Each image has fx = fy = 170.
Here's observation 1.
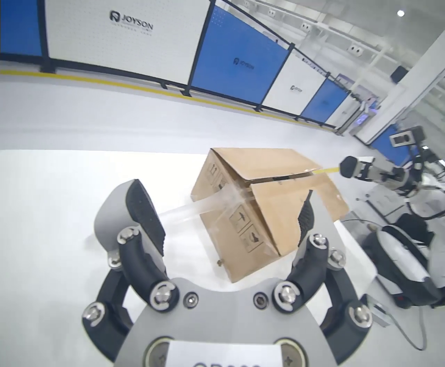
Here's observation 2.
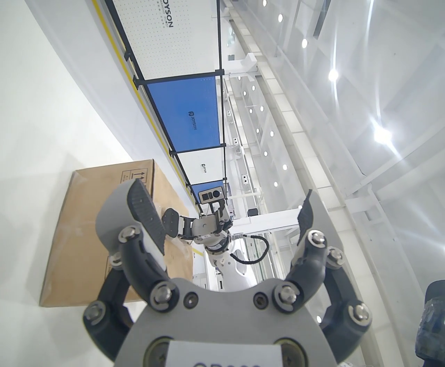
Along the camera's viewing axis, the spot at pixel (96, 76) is 1315mm out.
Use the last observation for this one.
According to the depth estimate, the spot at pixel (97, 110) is 1302mm from the camera.
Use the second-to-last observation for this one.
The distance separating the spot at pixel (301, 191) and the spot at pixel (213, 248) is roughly 233mm.
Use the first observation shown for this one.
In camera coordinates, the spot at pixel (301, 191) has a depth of 359mm.
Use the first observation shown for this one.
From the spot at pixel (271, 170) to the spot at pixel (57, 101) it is 1931mm.
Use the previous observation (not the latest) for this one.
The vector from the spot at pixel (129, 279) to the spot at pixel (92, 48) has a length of 2436mm.
